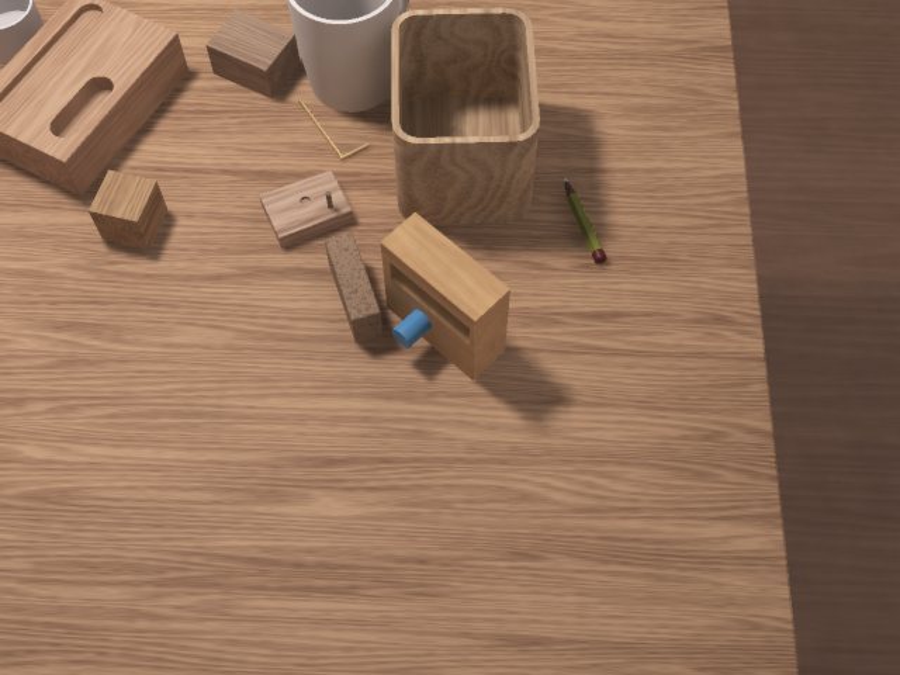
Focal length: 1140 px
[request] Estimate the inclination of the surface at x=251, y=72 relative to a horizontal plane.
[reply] 89°
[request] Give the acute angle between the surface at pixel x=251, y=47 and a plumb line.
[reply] 90°
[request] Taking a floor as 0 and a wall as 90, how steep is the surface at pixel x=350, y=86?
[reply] 85°
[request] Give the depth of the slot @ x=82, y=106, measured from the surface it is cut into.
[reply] 17 millimetres
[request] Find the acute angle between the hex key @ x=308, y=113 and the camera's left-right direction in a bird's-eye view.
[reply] 57°
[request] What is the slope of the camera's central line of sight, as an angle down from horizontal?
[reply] 62°
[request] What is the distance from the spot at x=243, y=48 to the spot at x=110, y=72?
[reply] 113 millimetres
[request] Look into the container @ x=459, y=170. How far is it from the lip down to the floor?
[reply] 102 millimetres
